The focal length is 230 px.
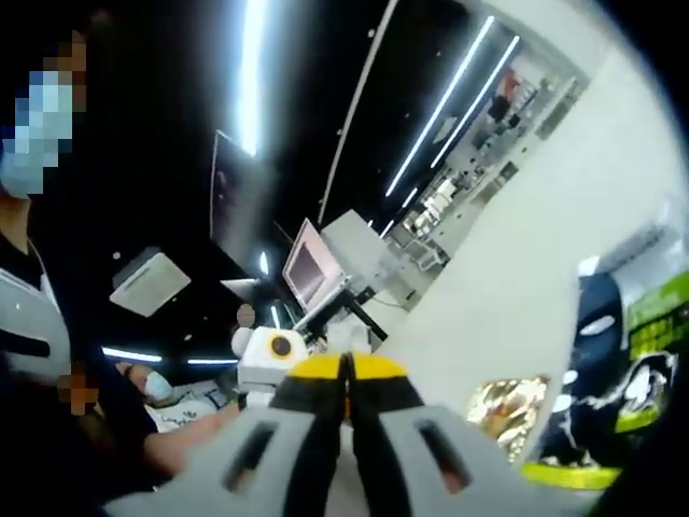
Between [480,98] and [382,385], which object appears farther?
[480,98]

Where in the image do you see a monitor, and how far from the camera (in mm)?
(308, 265), 800 mm

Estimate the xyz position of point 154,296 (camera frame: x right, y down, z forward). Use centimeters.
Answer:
(-254.8, 55.2, 222.4)

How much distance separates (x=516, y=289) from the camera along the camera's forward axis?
20.4 centimetres

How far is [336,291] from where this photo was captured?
2.048 feet

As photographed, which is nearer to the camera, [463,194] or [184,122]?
[184,122]

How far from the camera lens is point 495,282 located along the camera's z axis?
269 millimetres

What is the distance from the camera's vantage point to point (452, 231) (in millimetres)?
2559

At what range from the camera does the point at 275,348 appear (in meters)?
0.21

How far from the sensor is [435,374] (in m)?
0.21

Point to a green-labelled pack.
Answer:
(659,307)

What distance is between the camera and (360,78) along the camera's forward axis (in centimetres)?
219.3

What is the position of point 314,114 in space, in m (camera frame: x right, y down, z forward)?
(-0.355, -1.744, 2.398)

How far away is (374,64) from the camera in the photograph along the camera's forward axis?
2.13 meters

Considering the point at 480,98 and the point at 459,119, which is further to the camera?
the point at 459,119

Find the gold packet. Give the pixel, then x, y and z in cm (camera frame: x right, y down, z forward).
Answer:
[506, 404], at (10.7, 9.7, 9.5)

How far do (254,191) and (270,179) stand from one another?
0.10 m

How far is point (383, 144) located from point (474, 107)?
2.58m

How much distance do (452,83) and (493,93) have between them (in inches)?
40.43

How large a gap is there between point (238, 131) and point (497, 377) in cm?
254.3
